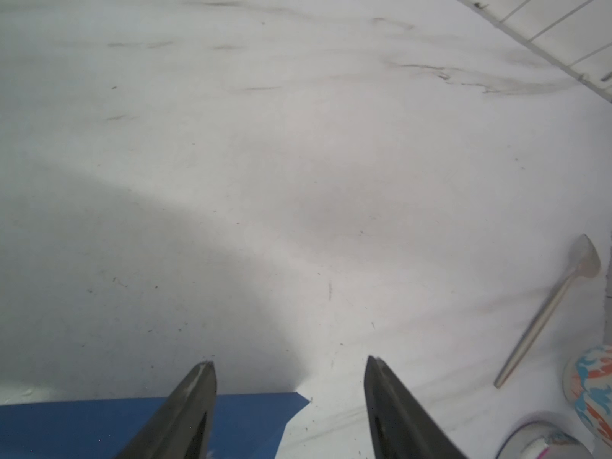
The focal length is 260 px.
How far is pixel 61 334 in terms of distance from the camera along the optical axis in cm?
16.4

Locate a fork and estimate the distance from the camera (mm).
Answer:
(582,261), 345 mm

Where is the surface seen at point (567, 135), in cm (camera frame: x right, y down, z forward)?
(35.0, -11.8, 36.6)

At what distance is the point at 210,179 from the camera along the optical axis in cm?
20.4

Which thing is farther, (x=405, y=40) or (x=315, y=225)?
(x=405, y=40)

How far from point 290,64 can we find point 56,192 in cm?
20.9

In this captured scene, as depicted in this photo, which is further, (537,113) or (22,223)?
(537,113)

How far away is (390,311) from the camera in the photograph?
24.9cm

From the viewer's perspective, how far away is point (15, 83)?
16.5 centimetres

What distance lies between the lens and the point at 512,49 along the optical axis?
0.34 metres

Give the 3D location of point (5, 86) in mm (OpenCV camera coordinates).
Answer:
(-206, -91, 163)

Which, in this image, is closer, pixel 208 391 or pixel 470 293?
pixel 208 391

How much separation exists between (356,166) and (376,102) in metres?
0.07

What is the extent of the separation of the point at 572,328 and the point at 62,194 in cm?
53.3

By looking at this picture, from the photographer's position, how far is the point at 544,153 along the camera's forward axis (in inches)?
13.62

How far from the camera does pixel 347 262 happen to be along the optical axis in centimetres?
23.9

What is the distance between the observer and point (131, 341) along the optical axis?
177 mm

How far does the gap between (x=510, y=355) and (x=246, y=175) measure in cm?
33.3
